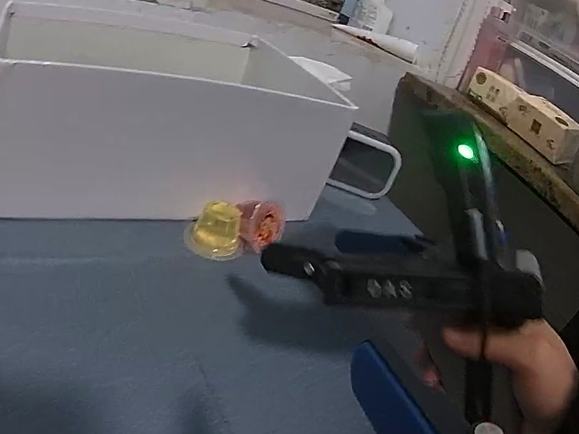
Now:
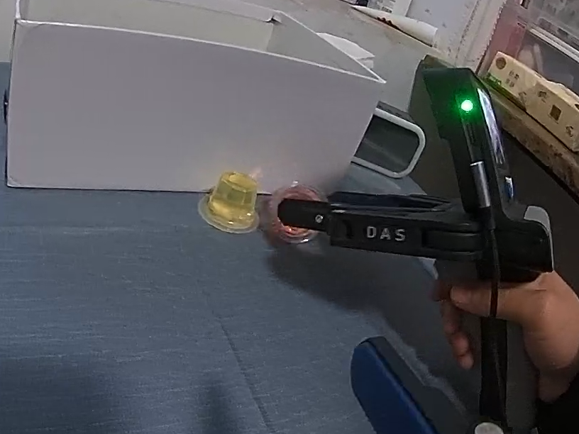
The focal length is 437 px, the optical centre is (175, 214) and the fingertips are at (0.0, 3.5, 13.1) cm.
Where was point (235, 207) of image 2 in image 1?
[220, 235]
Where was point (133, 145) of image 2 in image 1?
[111, 176]
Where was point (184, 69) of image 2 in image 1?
[156, 105]
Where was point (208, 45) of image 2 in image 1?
[183, 80]
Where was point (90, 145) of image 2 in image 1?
[68, 177]
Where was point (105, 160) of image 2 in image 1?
[84, 191]
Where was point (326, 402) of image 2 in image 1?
[295, 425]
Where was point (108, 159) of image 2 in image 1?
[87, 191]
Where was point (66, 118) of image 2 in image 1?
[43, 152]
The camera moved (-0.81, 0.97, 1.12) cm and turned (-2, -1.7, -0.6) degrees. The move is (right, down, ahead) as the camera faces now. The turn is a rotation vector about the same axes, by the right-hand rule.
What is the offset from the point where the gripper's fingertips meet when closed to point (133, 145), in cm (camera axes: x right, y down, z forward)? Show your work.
Same point in image 1: (111, 176)
Lens distortion: too large to triangulate
Depth by eye ≈ 29.6 cm
Right of the camera = (x - centre x) · depth / focal length = (133 - 175) · 29.6 / 437 = -2.8 cm
Down from the camera = (y - centre y) · depth / focal length = (145 - 214) · 29.6 / 437 = -4.7 cm
Offset = (right, down, depth) - fingertips = (-2.8, -4.7, 29.6) - (0.0, 3.5, 13.1) = (-2.8, -8.2, 16.5) cm
If I closed now, would that point be between the fingertips? no
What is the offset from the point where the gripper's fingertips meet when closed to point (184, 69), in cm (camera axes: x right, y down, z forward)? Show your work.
Same point in image 1: (156, 105)
Lens distortion: too large to triangulate
Depth by eye ≈ 26.6 cm
Right of the camera ≈ 0.6 cm
Down from the camera ≈ -9.2 cm
Offset = (right, down, depth) - fingertips = (0.6, -9.2, 26.6) - (0.0, 3.5, 13.1) = (0.6, -12.7, 13.5) cm
If I closed now, would that point be between the fingertips? no
